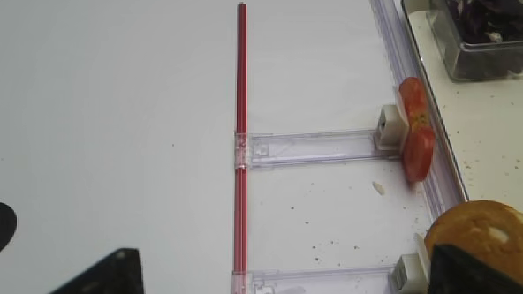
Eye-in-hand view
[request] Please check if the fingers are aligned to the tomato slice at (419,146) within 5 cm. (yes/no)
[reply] no
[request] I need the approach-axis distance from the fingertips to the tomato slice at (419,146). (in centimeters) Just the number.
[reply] 23.2
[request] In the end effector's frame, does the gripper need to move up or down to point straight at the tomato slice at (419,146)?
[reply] down
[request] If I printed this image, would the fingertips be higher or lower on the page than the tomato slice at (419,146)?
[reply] lower
